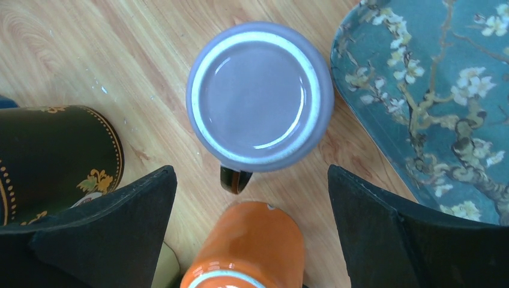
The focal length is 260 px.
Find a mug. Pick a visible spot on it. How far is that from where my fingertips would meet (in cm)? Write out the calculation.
Where the fingertips would meet: pixel (241, 173), depth ≈ 14.9 cm
Mug: pixel (260, 91), depth ≈ 13.6 cm
Ahead = object depth - fingertip depth = 13.6 - 14.9 = -1.3 cm
Right of the fingertips ≈ 1.1 cm
Down from the fingertips ≈ -4.5 cm
Distance = √(ahead² + right² + down²) = √((-1.3)² + 1.1² + (-4.5)²) = 4.8 cm
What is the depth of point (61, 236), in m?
0.063
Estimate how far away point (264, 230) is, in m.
0.194
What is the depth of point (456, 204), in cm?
19.7
